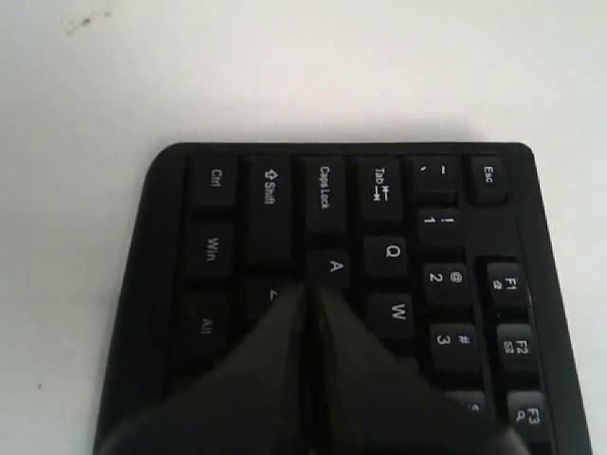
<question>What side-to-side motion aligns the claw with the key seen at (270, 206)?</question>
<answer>1.2 centimetres left.</answer>
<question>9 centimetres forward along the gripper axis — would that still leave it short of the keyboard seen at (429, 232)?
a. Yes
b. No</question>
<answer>b</answer>
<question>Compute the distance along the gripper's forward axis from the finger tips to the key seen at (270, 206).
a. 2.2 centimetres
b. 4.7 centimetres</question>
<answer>b</answer>
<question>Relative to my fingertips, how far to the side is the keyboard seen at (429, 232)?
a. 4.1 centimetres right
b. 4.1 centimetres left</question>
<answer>a</answer>
